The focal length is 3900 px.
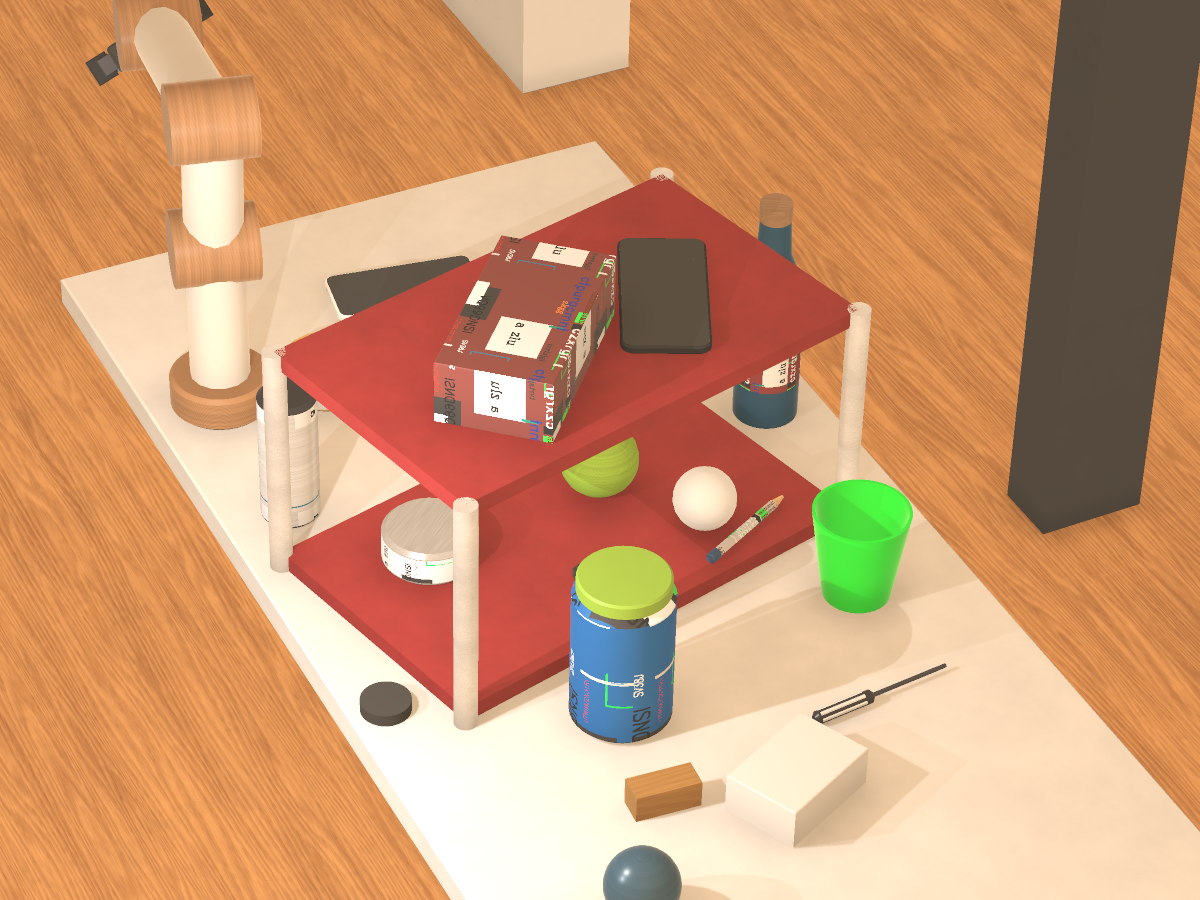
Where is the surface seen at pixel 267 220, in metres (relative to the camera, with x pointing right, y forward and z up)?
(-0.457, 5.365, 0.315)

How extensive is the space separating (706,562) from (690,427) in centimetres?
19.2

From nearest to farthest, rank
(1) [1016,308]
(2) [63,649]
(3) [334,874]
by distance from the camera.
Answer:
(3) [334,874] < (2) [63,649] < (1) [1016,308]

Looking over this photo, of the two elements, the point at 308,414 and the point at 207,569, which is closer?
the point at 308,414

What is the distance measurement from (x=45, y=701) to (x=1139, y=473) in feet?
4.54

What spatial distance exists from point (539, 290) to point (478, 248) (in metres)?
0.56

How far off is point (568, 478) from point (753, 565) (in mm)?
182

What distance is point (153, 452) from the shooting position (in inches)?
195.17

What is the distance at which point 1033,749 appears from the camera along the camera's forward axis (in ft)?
10.65

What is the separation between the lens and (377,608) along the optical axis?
3347mm

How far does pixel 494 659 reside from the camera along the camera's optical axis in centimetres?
329.9

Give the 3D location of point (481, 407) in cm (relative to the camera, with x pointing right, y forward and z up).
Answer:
(-9.6, 317.6, 3.5)

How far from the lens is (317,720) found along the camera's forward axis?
14.986 feet

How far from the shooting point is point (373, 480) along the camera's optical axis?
351.0 centimetres

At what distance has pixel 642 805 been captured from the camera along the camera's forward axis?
3.16m

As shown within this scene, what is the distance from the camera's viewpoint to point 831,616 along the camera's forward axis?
3.38 meters

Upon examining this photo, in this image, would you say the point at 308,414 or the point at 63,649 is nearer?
the point at 308,414
